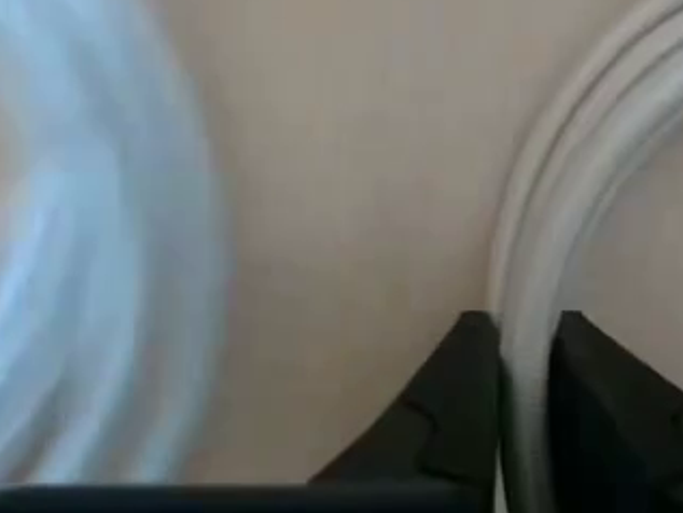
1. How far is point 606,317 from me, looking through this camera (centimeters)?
8.9 centimeters.
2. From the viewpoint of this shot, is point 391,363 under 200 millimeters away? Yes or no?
Yes.
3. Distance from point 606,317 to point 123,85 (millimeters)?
69 millimeters.
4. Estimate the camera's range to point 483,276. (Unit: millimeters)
89 millimeters.
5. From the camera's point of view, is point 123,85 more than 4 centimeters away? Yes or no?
Yes.
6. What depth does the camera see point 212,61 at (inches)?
3.4 inches.
